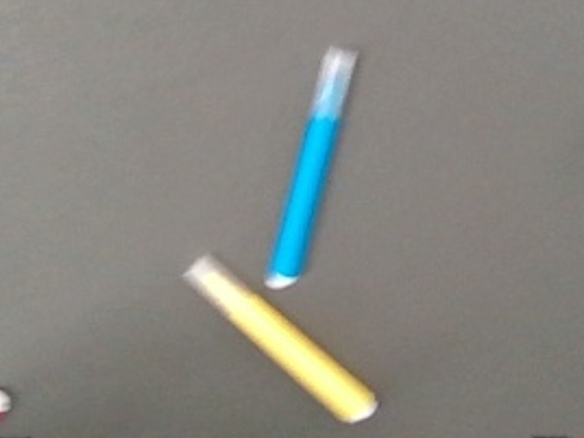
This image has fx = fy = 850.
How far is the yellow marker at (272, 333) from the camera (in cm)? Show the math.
Physical size ≈ 13.1 cm
Edge pixels: (194, 265), (366, 415)
Apparent size = sqrt((366 - 194)^2 + (415 - 265)^2) = 228 px
Depth = focal length * physical size / apparent size = 850 * 13.1 / 228 = 48.8 cm
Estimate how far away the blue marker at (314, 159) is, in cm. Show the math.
Physical size ≈ 13.6 cm
Edge pixels: (281, 288), (343, 50)
Apparent size = sqrt((343 - 281)^2 + (288 - 50)^2) = 246 px
Depth = focal length * physical size / apparent size = 850 * 13.6 / 246 = 47.0 cm
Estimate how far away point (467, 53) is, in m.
0.441
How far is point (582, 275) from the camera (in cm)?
47.0
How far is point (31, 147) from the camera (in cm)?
46.0
